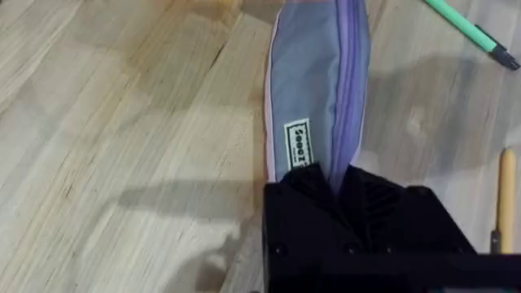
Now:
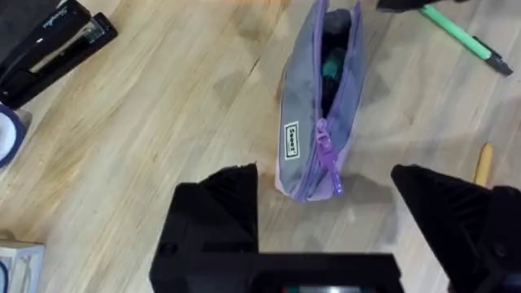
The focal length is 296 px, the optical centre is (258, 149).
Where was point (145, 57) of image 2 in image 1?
[48, 37]
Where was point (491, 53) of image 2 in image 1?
[495, 44]
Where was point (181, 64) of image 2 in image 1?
[109, 50]
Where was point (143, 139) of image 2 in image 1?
[48, 164]
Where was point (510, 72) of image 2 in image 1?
[517, 66]
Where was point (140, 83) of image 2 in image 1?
[40, 76]
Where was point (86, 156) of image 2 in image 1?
out of view
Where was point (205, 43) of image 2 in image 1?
[145, 21]
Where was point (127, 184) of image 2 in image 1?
[19, 239]
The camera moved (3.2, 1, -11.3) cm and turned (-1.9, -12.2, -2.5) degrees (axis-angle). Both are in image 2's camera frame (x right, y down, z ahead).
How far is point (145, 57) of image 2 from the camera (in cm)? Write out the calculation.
In image 1: (48, 37)
Lens distortion: small
Corrected for the turn = (48, 37) rotated by (1.9, 12.2, 2.5) degrees = (134, 32)
Disparity in y = 32 - 57 = -25 px
Pixels from centre = 32 - 149 = -117 px
Depth = (focal length × move down - pixels from centre × move ahead) / disparity = (296 × 1 - (-117) × (-11.3)) / (-25) = (296 - 1322.1) / (-25) = -1026.1 / (-25) = 41.0 cm
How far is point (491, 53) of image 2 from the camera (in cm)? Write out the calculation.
In image 1: (495, 44)
Lens distortion: small
Corrected for the turn = (495, 44) rotated by (1.9, 12.2, 2.5) degrees = (633, 21)
Disparity in x = 633 - 491 = 142 px
Pixels from centre = 633 - 258 = 375 px
Depth = (focal length × move right - pixels from centre × move ahead) / disparity = (296 × 3.2 - 375 × (-11.3)) / 142 = (947.2 - (-4237.5)) / 142 = 5184.7 / 142 = 36.5 cm
